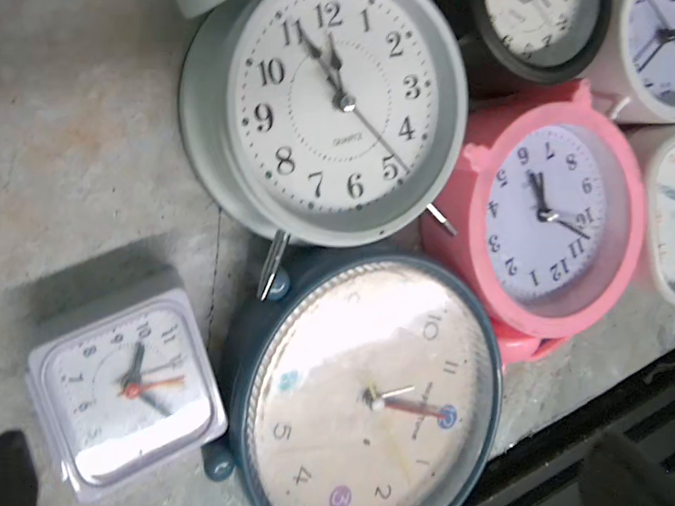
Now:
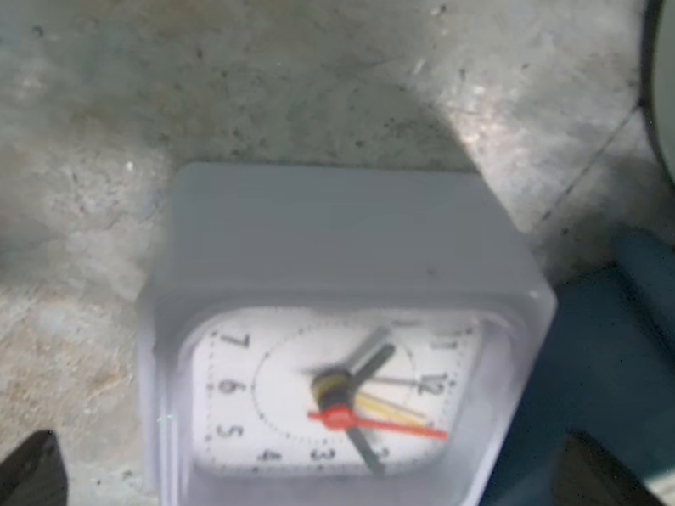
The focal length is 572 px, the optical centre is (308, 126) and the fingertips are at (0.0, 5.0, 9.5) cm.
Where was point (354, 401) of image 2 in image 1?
[140, 382]
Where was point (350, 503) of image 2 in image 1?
[165, 439]
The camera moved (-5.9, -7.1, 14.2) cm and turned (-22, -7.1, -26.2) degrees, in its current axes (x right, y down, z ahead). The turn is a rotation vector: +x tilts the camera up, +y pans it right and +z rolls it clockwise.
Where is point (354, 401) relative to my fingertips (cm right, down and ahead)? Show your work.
Match in image 1: (140, 382)
Lens distortion: small
Corrected for the turn = (140, 382) rotated by (22, 7.1, 26.2) degrees = (183, 76)
Disparity in y = 76 − 401 = -325 px
Pixels from centre = 76 − 126 = -50 px
Depth = (focal length × move down − pixels from centre × move ahead) / disparity = (572 × (-7.1) − (-50) × 14.2) / (-325) = (-4061.2 − (-710)) / (-325) = -3351.2 / (-325) = 10.3 cm
Right of the camera ≈ 0.8 cm
Down from the camera ≈ 4.6 cm
From the fingertips = (right, down, depth) − fingertips = (0.8, 4.6, 10.3) − (0.0, 5.0, 9.5) = (0.8, -0.4, 0.8) cm
Would closing now pinch that exact spot? maybe
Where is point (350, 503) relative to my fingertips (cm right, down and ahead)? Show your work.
Match in image 1: (165, 439)
Lens distortion: small
Corrected for the turn = (165, 439) rotated by (22, 7.1, 26.2) degrees = (186, 129)
Disparity in y = 129 − 503 = -374 px
Pixels from centre = 129 − 126 = 3 px
Depth = (focal length × move down − pixels from centre × move ahead) / disparity = (572 × (-7.1) − 3 × 14.2) / (-374) = (-4061.2 − 42.6) / (-374) = -4103.8 / (-374) = 11.0 cm
Right of the camera ≈ 0.8 cm
Down from the camera ≈ 6.8 cm
From the fingertips = (right, down, depth) − fingertips = (0.8, 6.8, 11.0) − (0.0, 5.0, 9.5) = (0.8, 1.8, 1.5) cm
Would closing now pinch that exact spot? no
